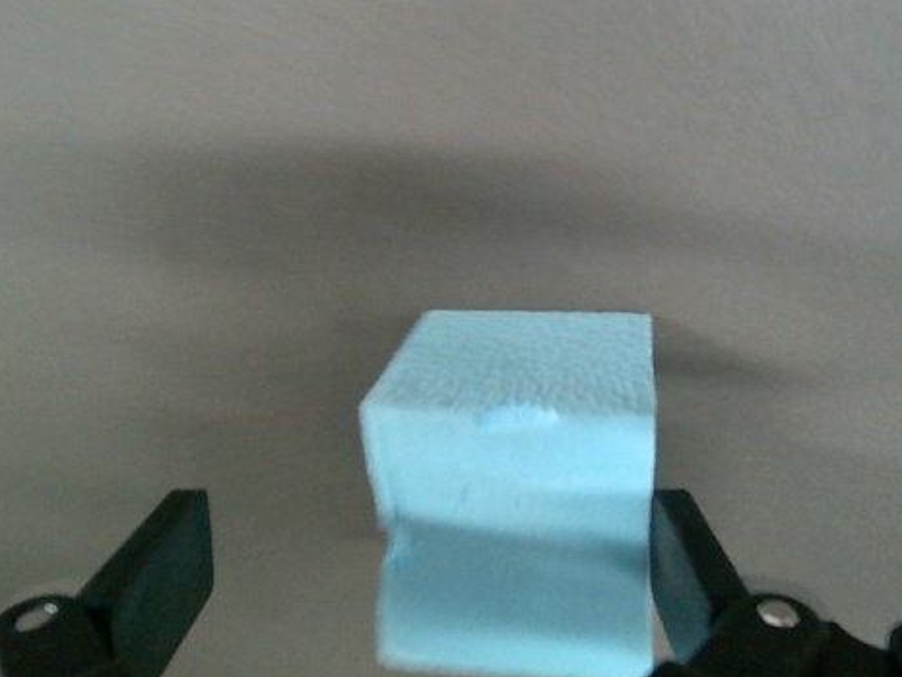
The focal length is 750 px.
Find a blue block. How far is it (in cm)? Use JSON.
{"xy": [505, 421], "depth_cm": 13.9}
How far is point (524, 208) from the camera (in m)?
0.190
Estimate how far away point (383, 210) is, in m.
0.196
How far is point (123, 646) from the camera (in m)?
0.116
